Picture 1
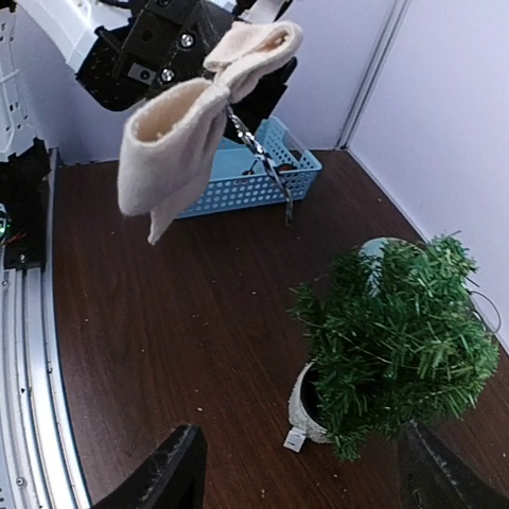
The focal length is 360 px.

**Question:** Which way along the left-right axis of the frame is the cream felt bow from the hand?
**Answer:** left

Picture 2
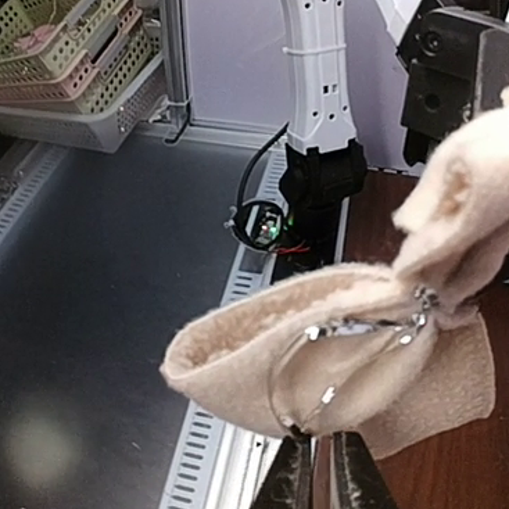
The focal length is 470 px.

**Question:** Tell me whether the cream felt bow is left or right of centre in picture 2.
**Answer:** right

